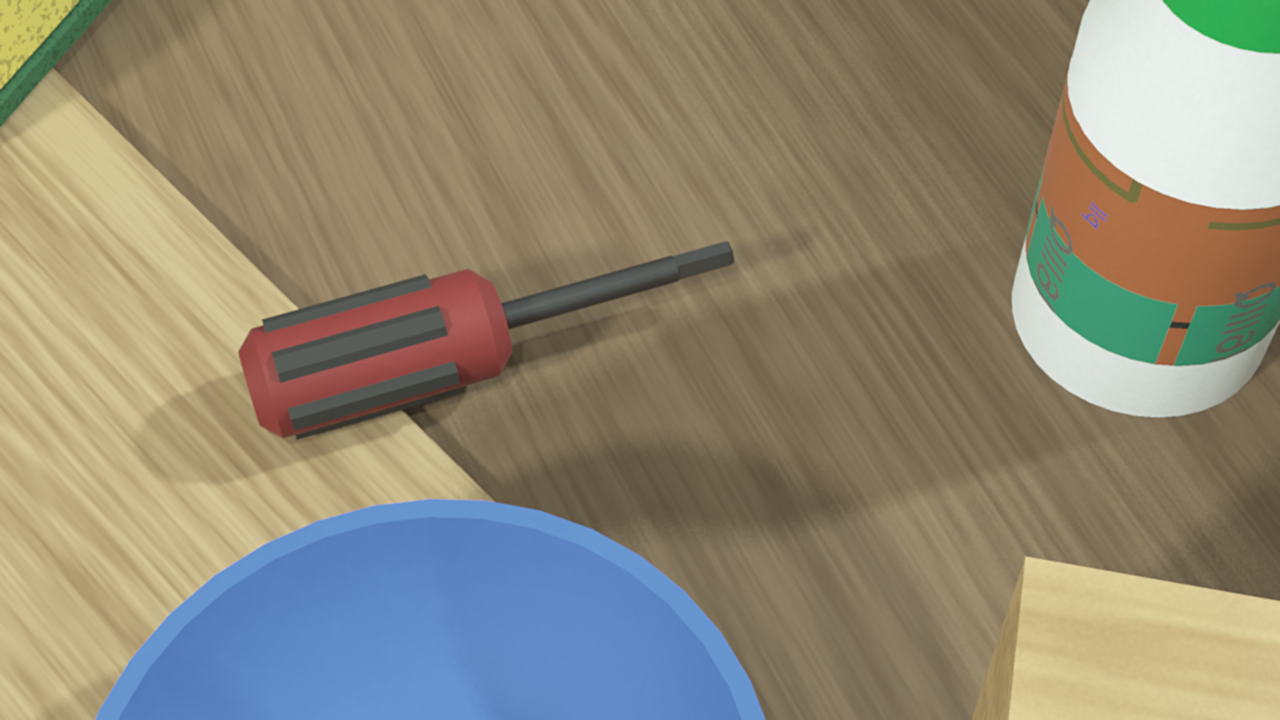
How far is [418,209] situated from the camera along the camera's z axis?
340 millimetres

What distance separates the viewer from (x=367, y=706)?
0.276 metres

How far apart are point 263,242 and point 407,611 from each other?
8.9 centimetres

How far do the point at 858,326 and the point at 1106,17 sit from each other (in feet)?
0.247

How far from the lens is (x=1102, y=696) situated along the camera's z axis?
0.229 metres

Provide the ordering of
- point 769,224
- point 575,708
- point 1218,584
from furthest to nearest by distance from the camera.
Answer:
point 769,224, point 1218,584, point 575,708

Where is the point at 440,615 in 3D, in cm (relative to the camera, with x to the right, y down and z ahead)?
(-2.9, 3.8, 27.7)

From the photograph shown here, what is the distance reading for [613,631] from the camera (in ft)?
0.887

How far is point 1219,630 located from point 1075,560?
6.4 cm

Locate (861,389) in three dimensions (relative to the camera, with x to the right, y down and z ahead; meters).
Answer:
(0.037, 0.005, 0.317)

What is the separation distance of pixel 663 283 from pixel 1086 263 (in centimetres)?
6.9

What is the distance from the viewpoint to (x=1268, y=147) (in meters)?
0.260

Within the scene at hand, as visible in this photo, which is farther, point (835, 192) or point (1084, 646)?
point (835, 192)

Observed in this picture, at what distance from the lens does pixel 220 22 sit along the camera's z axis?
0.367 meters

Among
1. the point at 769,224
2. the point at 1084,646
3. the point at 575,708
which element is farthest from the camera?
the point at 769,224

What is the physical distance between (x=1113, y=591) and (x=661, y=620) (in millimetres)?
63

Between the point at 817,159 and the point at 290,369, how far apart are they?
0.356ft

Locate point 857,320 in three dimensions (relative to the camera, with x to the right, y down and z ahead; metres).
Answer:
(0.037, -0.007, 0.325)

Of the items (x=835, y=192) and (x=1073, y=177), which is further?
(x=835, y=192)

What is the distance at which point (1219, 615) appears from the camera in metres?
0.236

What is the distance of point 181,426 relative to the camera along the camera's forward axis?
31.0cm

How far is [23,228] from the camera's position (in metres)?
0.334

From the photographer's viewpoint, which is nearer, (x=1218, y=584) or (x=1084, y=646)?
(x=1084, y=646)
